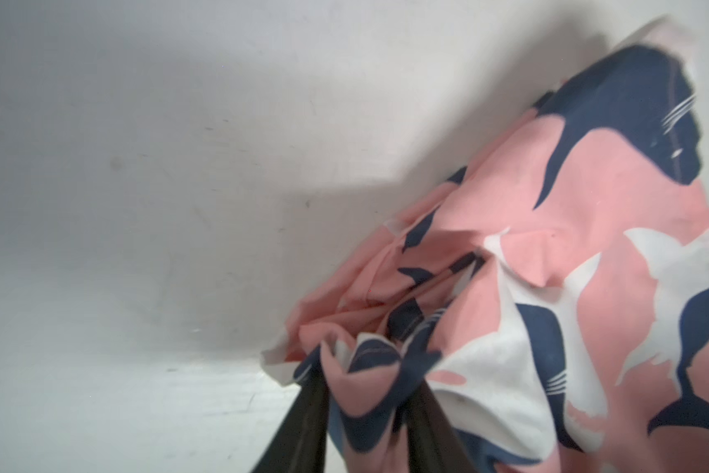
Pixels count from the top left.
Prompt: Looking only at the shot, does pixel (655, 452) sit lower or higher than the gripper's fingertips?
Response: Lower.

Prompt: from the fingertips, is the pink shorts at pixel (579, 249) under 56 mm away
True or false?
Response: False.

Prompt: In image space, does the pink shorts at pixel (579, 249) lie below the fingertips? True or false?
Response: False.

